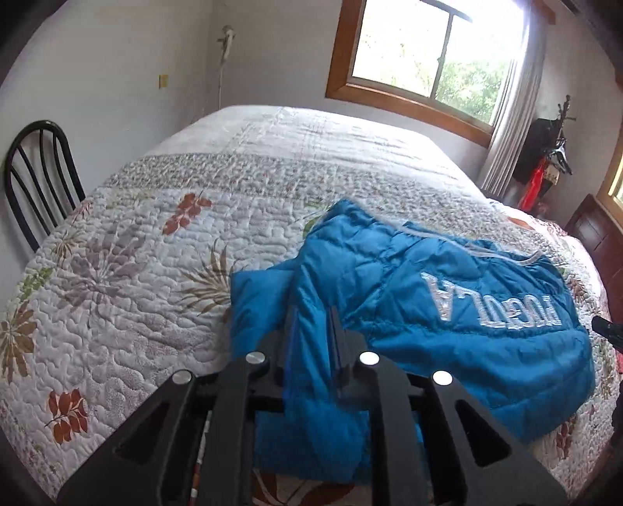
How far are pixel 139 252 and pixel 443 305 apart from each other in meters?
0.344

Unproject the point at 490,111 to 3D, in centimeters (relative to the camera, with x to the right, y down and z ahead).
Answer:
(159.0, -129.2, 139.2)

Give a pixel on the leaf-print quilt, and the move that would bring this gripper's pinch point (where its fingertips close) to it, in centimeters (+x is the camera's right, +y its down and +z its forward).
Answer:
(136, 272), offset (-21.0, -1.5, 9.8)

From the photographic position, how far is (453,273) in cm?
21.0

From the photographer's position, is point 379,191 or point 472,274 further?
point 379,191

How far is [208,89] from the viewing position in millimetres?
1327

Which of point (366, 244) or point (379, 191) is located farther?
point (379, 191)

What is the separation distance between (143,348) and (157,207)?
0.778ft

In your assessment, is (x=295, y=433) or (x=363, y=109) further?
(x=363, y=109)

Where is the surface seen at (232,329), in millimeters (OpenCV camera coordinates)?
(-60, 55, 167)

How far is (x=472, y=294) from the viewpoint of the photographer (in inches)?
7.54

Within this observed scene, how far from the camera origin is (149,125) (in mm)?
996

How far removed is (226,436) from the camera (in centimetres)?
4.3

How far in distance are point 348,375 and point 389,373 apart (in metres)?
0.014

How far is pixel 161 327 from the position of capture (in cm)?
19.0

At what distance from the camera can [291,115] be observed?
0.841 meters

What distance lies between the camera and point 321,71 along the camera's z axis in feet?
4.371

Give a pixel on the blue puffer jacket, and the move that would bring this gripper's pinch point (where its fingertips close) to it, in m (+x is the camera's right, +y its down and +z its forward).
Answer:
(447,331), offset (0.103, 0.023, 0.025)

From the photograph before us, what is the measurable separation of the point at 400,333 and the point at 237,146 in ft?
1.788
